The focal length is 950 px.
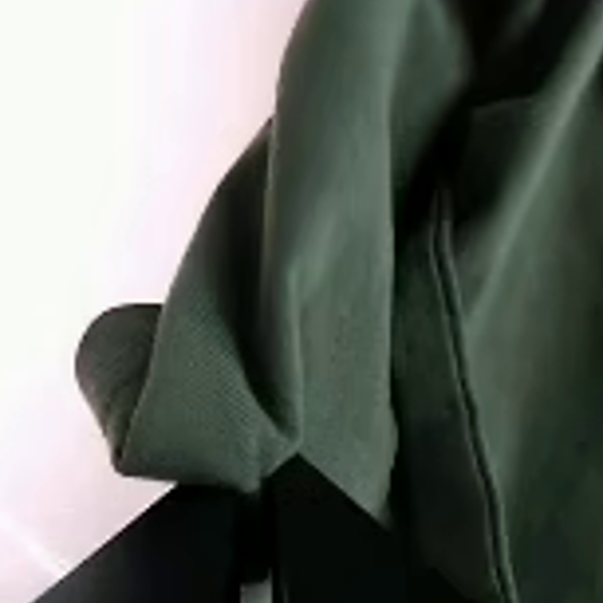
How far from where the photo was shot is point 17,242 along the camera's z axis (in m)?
0.173

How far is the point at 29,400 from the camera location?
180mm

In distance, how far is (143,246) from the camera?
0.188 m

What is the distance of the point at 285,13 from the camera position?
19.9 cm

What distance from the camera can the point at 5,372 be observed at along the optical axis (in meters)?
0.176

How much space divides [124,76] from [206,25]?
21mm

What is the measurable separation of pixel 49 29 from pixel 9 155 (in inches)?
0.93

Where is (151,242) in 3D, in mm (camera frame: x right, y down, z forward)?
(-30, -12, 189)

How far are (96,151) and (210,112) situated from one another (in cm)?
2.6

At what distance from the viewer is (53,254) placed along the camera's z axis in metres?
0.177

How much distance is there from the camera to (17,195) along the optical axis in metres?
0.171

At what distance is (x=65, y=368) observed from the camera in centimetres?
18.3

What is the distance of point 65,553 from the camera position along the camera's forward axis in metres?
0.191

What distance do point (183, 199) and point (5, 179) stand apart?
37mm

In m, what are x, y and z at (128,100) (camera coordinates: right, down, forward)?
(-0.033, -0.038, 0.181)

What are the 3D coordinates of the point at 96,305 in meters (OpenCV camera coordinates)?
(-0.040, 0.001, 0.185)

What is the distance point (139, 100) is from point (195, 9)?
2.1 centimetres
